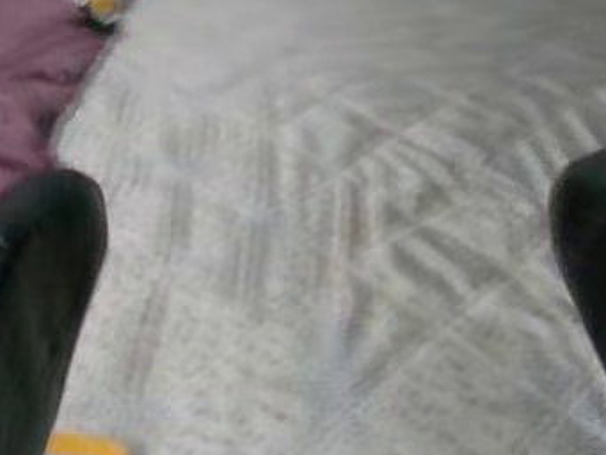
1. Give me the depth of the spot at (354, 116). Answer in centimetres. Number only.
74.1
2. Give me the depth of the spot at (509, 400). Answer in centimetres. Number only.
48.9
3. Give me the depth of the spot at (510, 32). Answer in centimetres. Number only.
88.8
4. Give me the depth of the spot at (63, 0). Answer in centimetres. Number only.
86.5
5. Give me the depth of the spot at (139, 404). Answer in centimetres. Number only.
48.4
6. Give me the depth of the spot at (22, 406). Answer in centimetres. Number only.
7.7
